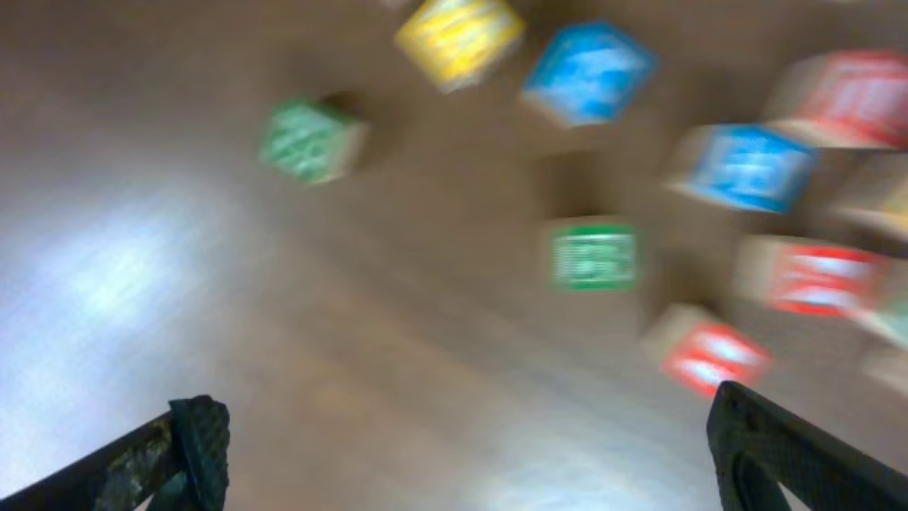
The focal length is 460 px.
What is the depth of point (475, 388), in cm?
26.2
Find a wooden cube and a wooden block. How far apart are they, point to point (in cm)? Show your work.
Wooden cube: at (840, 98), depth ≈ 18.7 cm
Wooden block: at (704, 354), depth ≈ 21.3 cm
Offset in the image plane ≈ 11.8 cm
Depth offset = 21.3 - 18.7 = 2.6 cm
Distance = sqrt(offset in the image plane^2 + depth offset^2) = sqrt(11.8^2 + 2.6^2) = 12.1 cm
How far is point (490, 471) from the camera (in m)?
0.273
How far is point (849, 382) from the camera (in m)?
0.240
